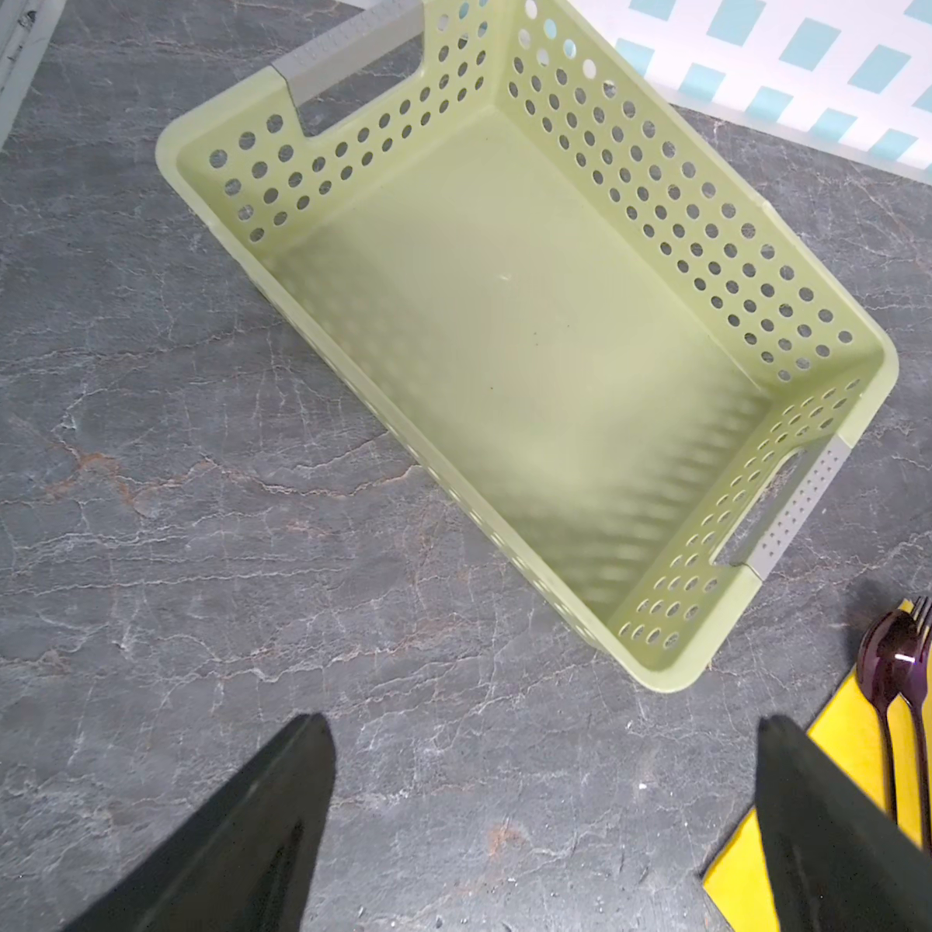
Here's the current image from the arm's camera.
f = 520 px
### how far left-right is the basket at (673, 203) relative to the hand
About 8.1 cm to the right.

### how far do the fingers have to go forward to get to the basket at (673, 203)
26.6 cm or so.

